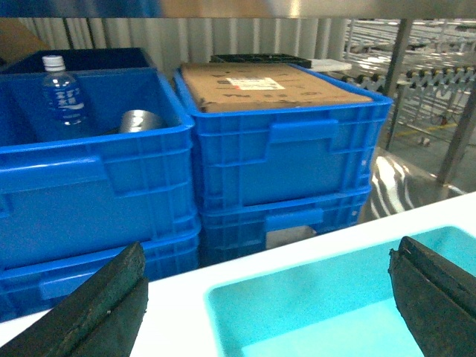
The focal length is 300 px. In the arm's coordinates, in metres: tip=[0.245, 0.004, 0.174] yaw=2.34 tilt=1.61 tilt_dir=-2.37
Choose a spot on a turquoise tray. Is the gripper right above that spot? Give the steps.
Turquoise tray: pixel (224, 313)
Spot straight below the gripper: below the image
Error right in the image ≈ -0.028 m
Error up in the image ≈ 0.123 m
Image right, in the arm's axes = (cos(yaw), sin(yaw)) = (cos(2.34), sin(2.34)) = (-0.696, 0.718)
Image up, in the arm's axes = (-sin(yaw), cos(yaw)) = (-0.718, -0.696)
Move = error right · image right + error up · image up = -0.028 · (-0.696, 0.718) + 0.123 · (-0.718, -0.696) = (-0.069, -0.106) m
Target = tip + move = (0.245, 0.004) + (-0.069, -0.106) = (0.176, -0.102) m
Length of the move = √((-0.069)² + (-0.106)²) = 0.126 m
Lined up (within 0.02 m)? 0.126 ≥ 0.02, so no
